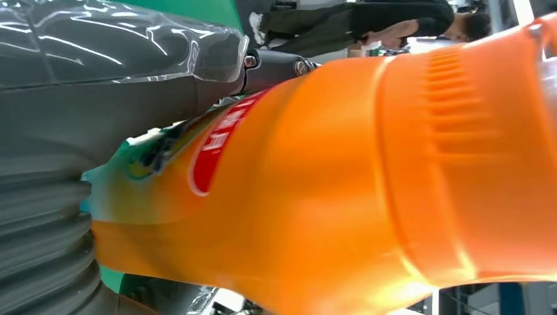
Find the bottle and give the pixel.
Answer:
(342, 190)

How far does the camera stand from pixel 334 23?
64.25 inches
